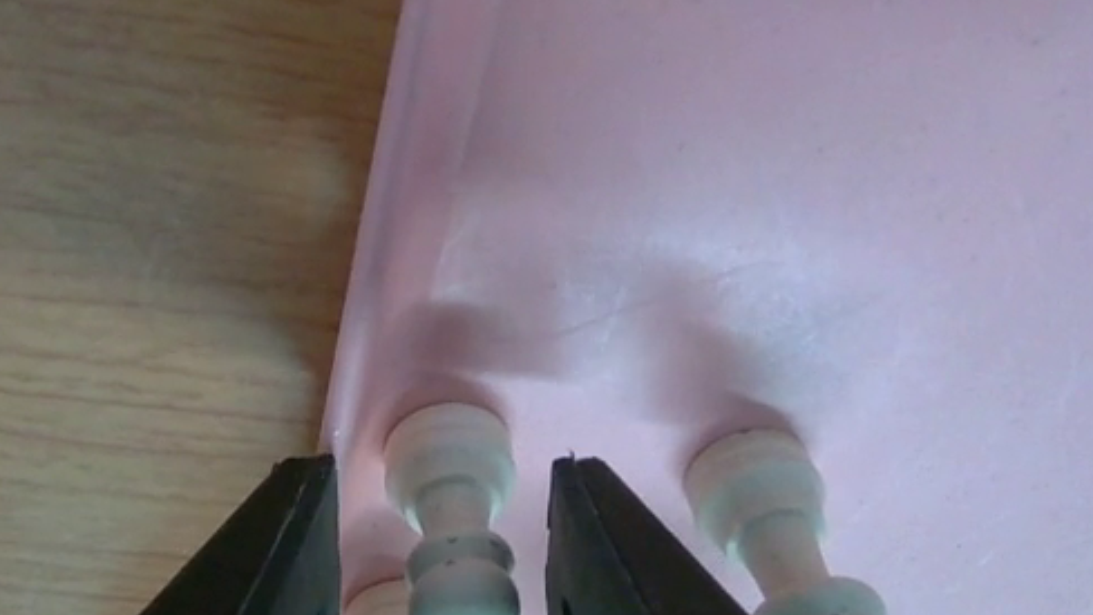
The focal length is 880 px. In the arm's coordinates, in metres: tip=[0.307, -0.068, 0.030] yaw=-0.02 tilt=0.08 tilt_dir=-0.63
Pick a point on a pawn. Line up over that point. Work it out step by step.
Pawn: at (445, 455)
Spot straight below the gripper: (447, 512)
Error right in the image: about 0.001 m
Error up in the image: about 0.000 m
Image right, in the arm's axes = (cos(yaw), sin(yaw)) = (cos(-0.02), sin(-0.02)) = (1.000, -0.020)
Image up, in the arm's axes = (-sin(yaw), cos(yaw)) = (0.020, 1.000)
Move = error right * image right + error up * image up = 0.001 * (1.000, -0.020) + 0.000 * (0.020, 1.000) = (0.001, 0.000) m
Goal = tip + move = (0.307, -0.068) + (0.001, 0.000) = (0.308, -0.068) m
Length of the move = sqrt(0.001^2 + 0.000^2) = 0.001 m
Lined up before moving (within 0.02 m)? 0.001 < 0.02, so yes
